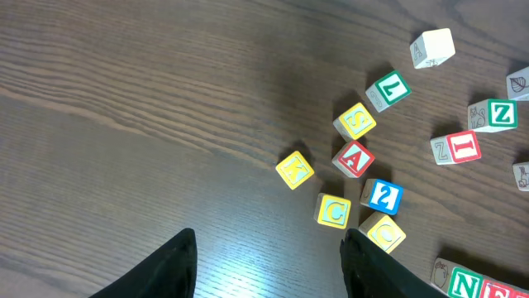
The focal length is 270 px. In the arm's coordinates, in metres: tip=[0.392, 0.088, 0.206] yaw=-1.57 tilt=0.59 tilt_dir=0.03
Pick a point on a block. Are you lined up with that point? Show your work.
Block: at (432, 49)
Spot straight below the gripper: (268, 203)
Offset right in the picture ≈ 0.176 m
Offset up in the picture ≈ 0.166 m
Picture right, in the arm's axes = (cos(yaw), sin(yaw)) = (cos(-1.57), sin(-1.57)) = (0.001, -1.000)
Picture up, in the arm's axes = (-sin(yaw), cos(yaw)) = (1.000, 0.001)
Move = offset right × picture right + offset up × picture up = 0.176 × (0.001, -1.000) + 0.166 × (1.000, 0.001) = (0.166, -0.176) m
Goal = tip + move = (0.392, 0.088) + (0.166, -0.176) = (0.558, -0.088) m
Length of the move = √(0.166² + (-0.176)²) = 0.242 m
Lined up (within 0.02 m)? 0.242 ≥ 0.02, so no
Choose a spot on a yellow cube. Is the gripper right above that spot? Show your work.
Yellow cube: at (378, 228)
Spot straight below the gripper: (268, 203)
Offset right in the picture ≈ 0.112 m
Offset up in the picture ≈ -0.022 m
Picture right, in the arm's axes = (cos(yaw), sin(yaw)) = (cos(-1.57), sin(-1.57)) = (0.001, -1.000)
Picture up, in the arm's axes = (-sin(yaw), cos(yaw)) = (1.000, 0.001)
Move = offset right × picture right + offset up × picture up = 0.112 × (0.001, -1.000) + (-0.022) × (1.000, 0.001) = (-0.022, -0.112) m
Goal = tip + move = (0.392, 0.088) + (-0.022, -0.112) = (0.370, -0.024) m
Length of the move = √((-0.022)² + (-0.112)²) = 0.114 m
Lined up (within 0.02 m)? 0.114 ≥ 0.02, so no
